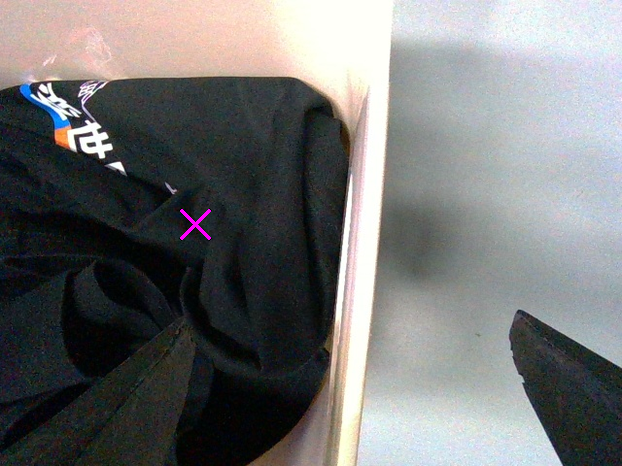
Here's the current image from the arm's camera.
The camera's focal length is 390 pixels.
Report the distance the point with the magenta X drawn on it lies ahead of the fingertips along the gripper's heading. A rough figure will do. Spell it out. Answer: fourteen centimetres
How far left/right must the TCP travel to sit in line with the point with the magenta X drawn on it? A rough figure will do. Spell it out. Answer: eight centimetres to the left
